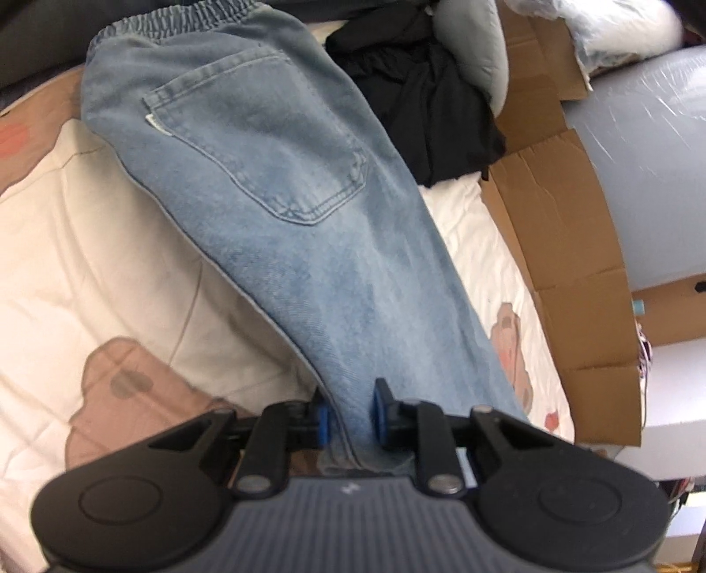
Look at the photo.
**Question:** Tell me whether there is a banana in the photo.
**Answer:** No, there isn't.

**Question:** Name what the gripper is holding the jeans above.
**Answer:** A cream bear-print bedspread.

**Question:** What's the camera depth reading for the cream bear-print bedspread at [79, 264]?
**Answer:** 0.134 m

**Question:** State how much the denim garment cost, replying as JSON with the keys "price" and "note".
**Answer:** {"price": null, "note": "The photo can't show what the garment cost."}

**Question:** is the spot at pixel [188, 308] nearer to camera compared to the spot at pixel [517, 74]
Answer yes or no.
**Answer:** Yes

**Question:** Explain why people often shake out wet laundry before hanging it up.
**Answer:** Shaking it out loosens creases so that it dries smoother and needs less ironing.

